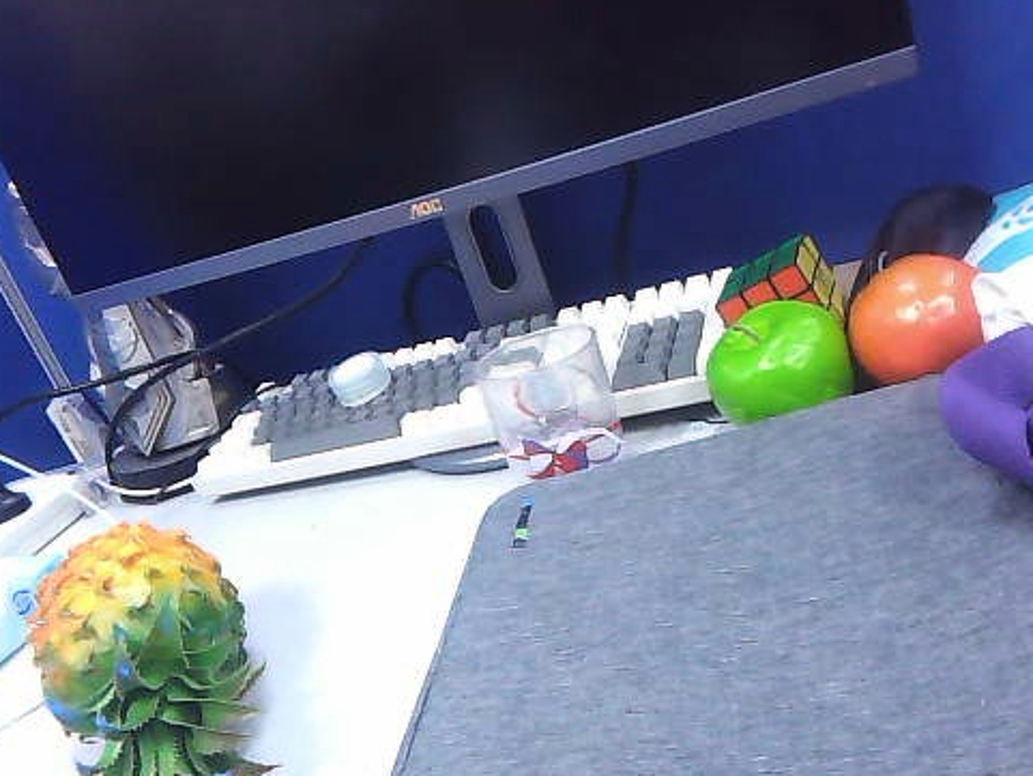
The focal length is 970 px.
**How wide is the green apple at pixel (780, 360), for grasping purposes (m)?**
Approx. 0.076 m

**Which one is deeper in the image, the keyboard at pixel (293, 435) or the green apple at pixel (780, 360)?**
The keyboard

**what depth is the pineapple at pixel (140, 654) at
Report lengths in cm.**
Approx. 43.7 cm

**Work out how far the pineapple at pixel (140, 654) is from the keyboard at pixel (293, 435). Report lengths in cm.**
Approx. 34.7 cm

